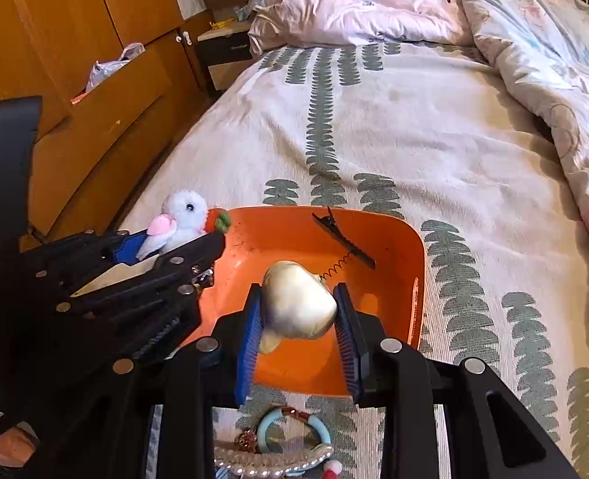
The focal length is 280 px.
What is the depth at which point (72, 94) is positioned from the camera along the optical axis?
70.7 centimetres

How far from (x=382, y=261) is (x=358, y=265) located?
0.024 metres

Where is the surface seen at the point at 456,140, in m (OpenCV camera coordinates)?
(0.240, -0.143, 0.352)

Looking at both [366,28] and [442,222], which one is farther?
[366,28]

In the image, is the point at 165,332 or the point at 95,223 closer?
the point at 165,332

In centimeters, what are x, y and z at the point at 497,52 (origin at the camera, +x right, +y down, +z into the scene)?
(50.9, -45.4, 45.1)

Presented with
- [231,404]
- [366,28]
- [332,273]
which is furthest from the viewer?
[366,28]

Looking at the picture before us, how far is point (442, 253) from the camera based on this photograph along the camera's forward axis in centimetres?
25.4

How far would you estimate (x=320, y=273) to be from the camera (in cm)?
28.4

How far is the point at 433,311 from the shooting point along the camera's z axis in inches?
8.74

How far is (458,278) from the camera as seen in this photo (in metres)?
0.232

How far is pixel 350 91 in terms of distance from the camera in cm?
50.1

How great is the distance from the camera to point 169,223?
0.158m

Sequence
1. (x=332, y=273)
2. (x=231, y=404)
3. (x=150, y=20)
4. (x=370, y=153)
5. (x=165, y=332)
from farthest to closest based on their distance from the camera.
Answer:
(x=150, y=20)
(x=370, y=153)
(x=332, y=273)
(x=165, y=332)
(x=231, y=404)

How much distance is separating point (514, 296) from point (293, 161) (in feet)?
1.085

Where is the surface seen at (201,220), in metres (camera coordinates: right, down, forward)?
(-0.057, -0.011, 0.166)

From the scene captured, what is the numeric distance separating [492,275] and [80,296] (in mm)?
312

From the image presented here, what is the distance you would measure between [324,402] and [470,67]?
2.419 feet

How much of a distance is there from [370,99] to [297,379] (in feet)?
1.555

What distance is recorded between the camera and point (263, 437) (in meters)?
0.202

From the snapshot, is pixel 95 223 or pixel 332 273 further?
pixel 95 223

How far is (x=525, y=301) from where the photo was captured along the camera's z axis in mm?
203

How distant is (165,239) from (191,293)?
2.43 inches
